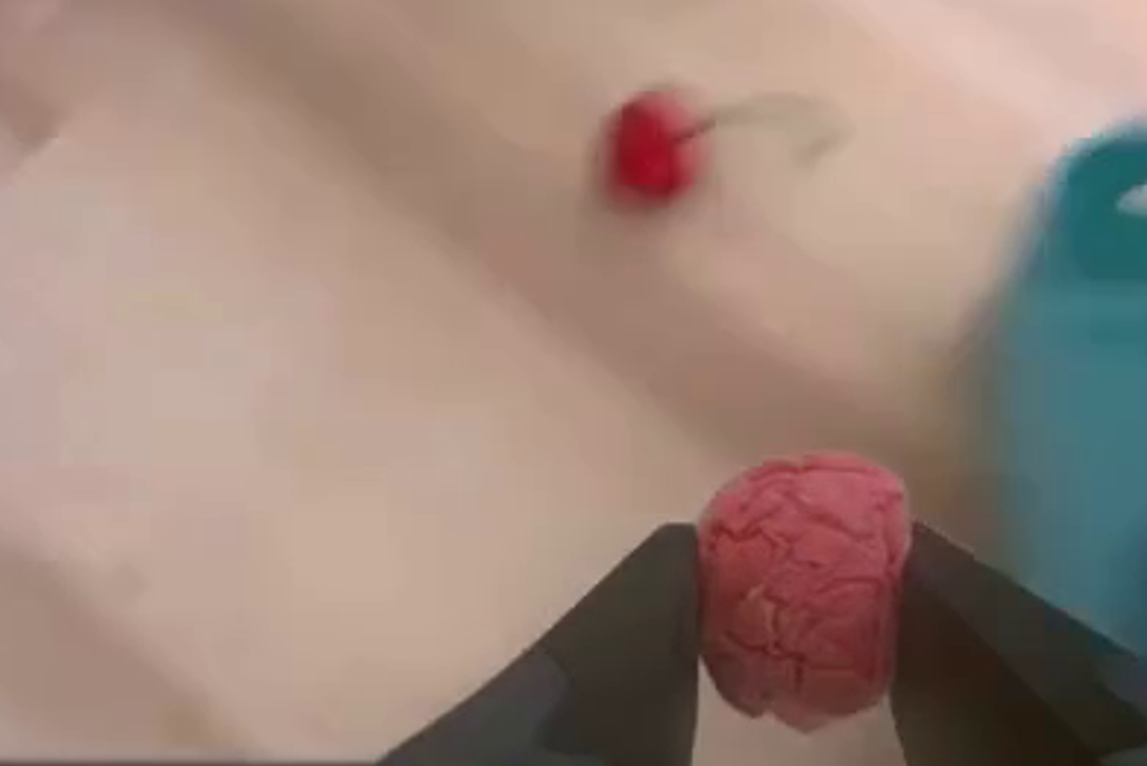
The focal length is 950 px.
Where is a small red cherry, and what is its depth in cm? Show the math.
Position in the image: (652, 165)
Edges: (608, 146), (693, 146)
Apparent span = 693 - 608 = 85 px
Actual span ≈ 2.2 cm
Distance = focal length × actual span / apparent span = 950 × 2.2 / 85 = 24.6 cm
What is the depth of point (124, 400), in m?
0.215
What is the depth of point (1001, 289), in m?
0.242
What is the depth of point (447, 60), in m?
0.246
